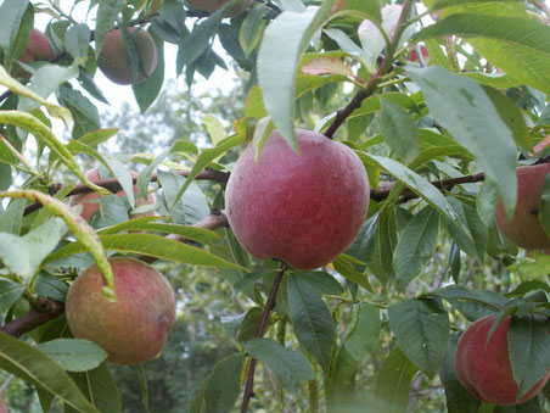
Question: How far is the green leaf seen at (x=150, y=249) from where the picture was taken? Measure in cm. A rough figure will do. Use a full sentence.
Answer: The camera sees the green leaf seen at (x=150, y=249) at a depth of 48 cm.

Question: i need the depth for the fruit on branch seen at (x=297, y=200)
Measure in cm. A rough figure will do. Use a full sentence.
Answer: The fruit on branch seen at (x=297, y=200) has a depth from the camera of 45 cm.

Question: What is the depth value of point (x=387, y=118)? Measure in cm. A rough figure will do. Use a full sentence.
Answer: The distance between the lens and point (x=387, y=118) is 45 cm.

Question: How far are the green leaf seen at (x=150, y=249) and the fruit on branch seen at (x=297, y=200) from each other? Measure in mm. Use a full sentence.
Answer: The actual distance between the green leaf seen at (x=150, y=249) and the fruit on branch seen at (x=297, y=200) is close to 87 mm.

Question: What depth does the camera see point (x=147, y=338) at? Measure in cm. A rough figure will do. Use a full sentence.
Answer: The distance from the camera to point (x=147, y=338) is 48 cm.

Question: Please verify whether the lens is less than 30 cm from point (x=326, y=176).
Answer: nope

